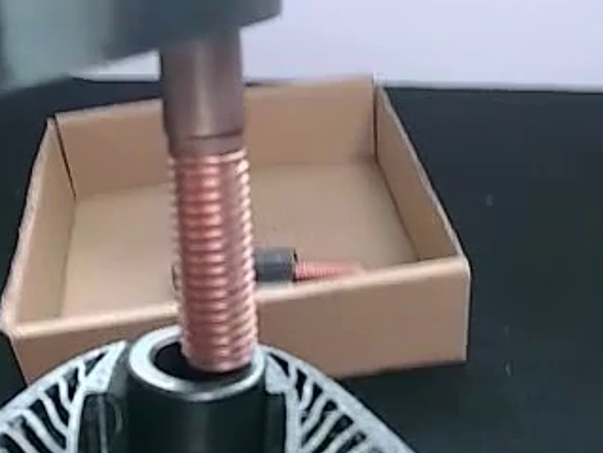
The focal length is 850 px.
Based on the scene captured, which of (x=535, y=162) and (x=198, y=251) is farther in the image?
(x=535, y=162)

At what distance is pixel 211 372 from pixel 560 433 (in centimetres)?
19.0

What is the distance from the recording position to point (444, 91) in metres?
0.481

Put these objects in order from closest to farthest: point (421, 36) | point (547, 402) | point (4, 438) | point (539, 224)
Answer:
point (4, 438) < point (547, 402) < point (539, 224) < point (421, 36)

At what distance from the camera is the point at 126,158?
407 millimetres

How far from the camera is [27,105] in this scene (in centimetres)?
50.6

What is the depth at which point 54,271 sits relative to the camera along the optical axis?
13.51 inches

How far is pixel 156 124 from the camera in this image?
1.316 ft

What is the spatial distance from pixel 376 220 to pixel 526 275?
0.226ft

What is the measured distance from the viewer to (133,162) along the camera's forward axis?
40.8 centimetres

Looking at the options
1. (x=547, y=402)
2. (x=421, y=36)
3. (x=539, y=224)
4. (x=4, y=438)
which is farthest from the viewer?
(x=421, y=36)

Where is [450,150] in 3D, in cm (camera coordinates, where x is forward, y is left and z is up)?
(42.6, -7.3, 3.7)

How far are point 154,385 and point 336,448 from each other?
0.025 m

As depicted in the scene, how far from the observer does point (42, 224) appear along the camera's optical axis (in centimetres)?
34.6

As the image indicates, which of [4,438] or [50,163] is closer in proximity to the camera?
[4,438]

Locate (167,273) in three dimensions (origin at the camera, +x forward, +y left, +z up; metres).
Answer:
(0.356, 0.056, -0.020)

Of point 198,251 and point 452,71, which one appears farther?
point 452,71

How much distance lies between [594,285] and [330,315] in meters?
0.113

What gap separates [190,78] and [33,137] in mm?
395

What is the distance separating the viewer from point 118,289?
1.147 feet

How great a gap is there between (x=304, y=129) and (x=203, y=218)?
309 millimetres

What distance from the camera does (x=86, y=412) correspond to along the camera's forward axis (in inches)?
4.41

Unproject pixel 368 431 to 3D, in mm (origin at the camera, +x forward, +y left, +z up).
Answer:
(107, -8, -26)
